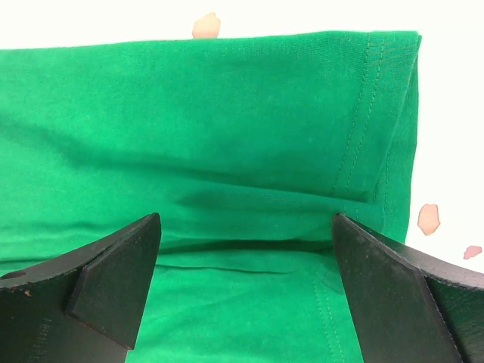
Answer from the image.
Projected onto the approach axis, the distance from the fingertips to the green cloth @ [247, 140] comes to 3.8 cm.
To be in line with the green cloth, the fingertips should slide 0.1 cm to the right.
